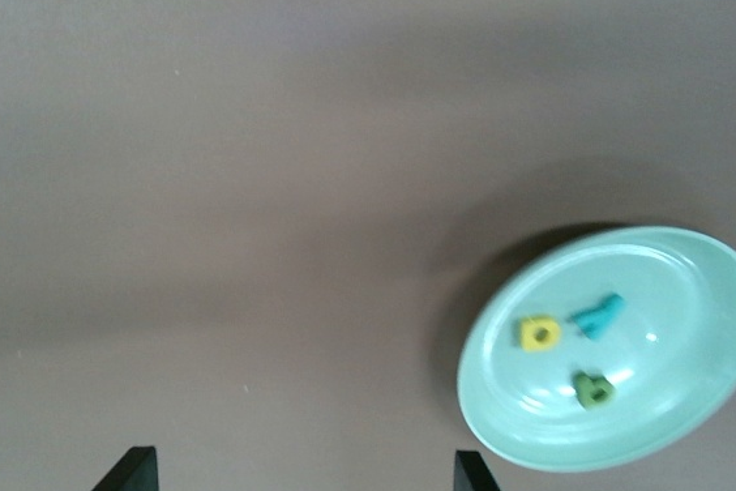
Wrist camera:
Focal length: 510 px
Measured along the camera's axes, the move that sends the round bowl seen at (536, 334) to where the dark green letter seen at (594, 389) is comes to 52mm right, 43mm down and 28mm forward.
With the round pale mint-green shallow plate seen at (693, 414) as the reference, the round bowl seen at (536, 334) lies to the left in the picture.
The round pale mint-green shallow plate seen at (693, 414) is the target; the vertical direction the teal letter seen at (599, 315) needs to travel in the image is down.
